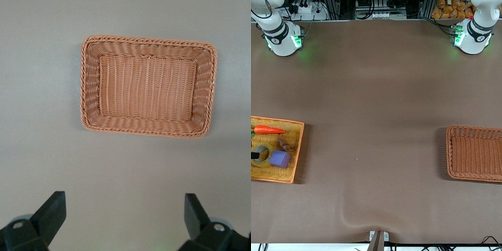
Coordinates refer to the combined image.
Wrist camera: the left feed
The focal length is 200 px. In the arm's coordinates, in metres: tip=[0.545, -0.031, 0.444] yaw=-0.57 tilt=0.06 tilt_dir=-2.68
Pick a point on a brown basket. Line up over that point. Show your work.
Brown basket: pixel (90, 84)
Spot straight below the gripper: (138, 130)
Gap right in the picture ≈ -0.128 m
Gap up in the picture ≈ 0.127 m
Picture right, in the arm's axes = (cos(yaw), sin(yaw)) = (cos(-0.57), sin(-0.57)) = (0.842, -0.540)
Picture up, in the arm's axes = (-sin(yaw), cos(yaw)) = (0.540, 0.842)
Move = gap right · picture right + gap up · picture up = -0.128 · (0.842, -0.540) + 0.127 · (0.540, 0.842) = (-0.039, 0.176) m
Target = tip + move = (0.545, -0.031) + (-0.039, 0.176) = (0.506, 0.145) m
Length of the move = √((-0.039)² + 0.176²) = 0.180 m
Already lined up (within 0.02 m)? 0.180 ≥ 0.02, so no
